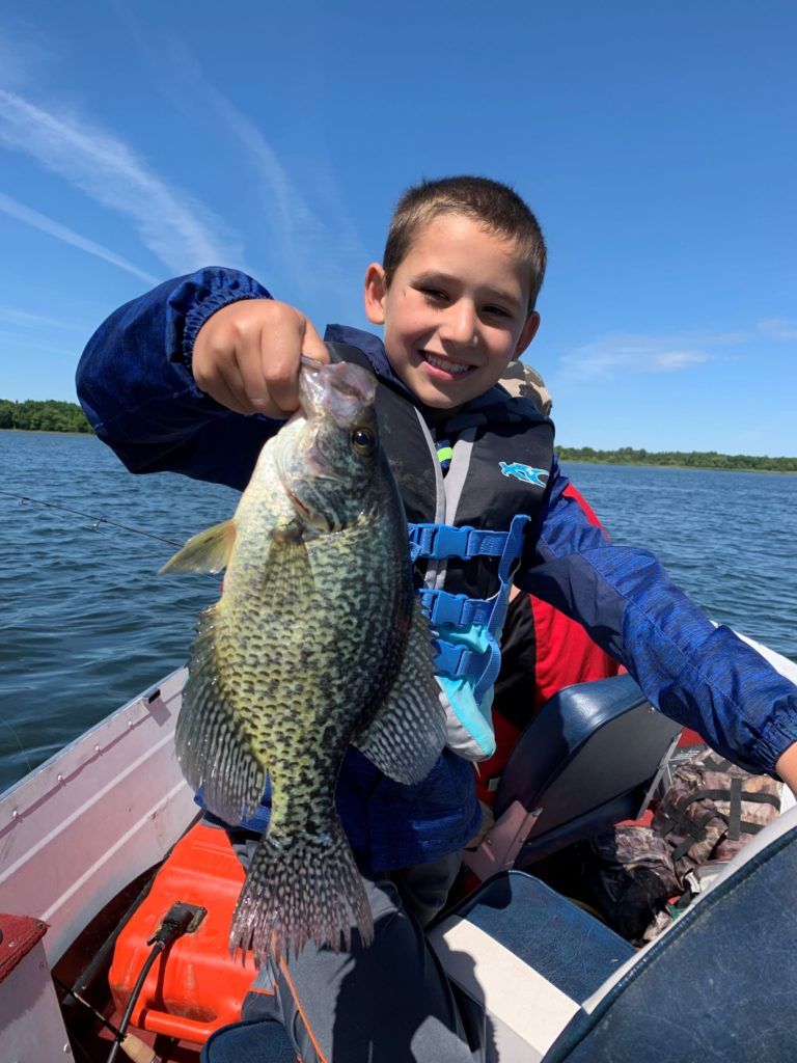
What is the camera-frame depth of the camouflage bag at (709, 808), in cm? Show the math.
Edges: (676, 878), (780, 783)
Physical size across the line of sight ≈ 17.8 cm
Size in the image = √((780 - 676)² + (878 - 783)²) = 141 px
Focal length ≈ 730 px
Distance from the camera = focal length × physical size / size in the image = 730 × 17.8 / 141 = 92.2 cm
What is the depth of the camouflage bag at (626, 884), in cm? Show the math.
Edges: (632, 825), (632, 943)
Physical size across the line of sight ≈ 14.2 cm
Size in the image = 943 - 825 = 118 px
Distance from the camera = focal length × physical size / size in the image = 730 × 14.2 / 118 = 87.8 cm
